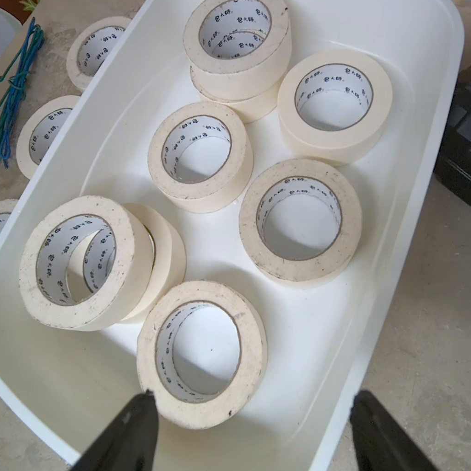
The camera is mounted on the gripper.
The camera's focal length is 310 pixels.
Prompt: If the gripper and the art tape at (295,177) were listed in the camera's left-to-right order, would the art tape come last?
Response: Yes

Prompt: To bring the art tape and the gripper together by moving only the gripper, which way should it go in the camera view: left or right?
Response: Right

